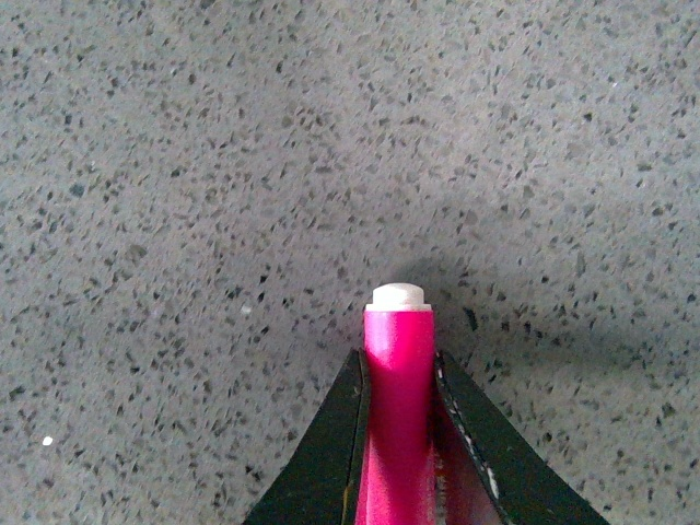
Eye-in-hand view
From the camera's point of view, is pixel x=482, y=428 more than 0.04 m away? -> Yep.
From the camera's point of view, is pixel x=108, y=73 more than 0.2 m away? -> Nope.
From the camera's point of view, is pixel x=551, y=36 more than 0.076 m away? -> Yep.
From the camera's point of view, is pixel x=330, y=466 more than 0.03 m away? -> Yep.
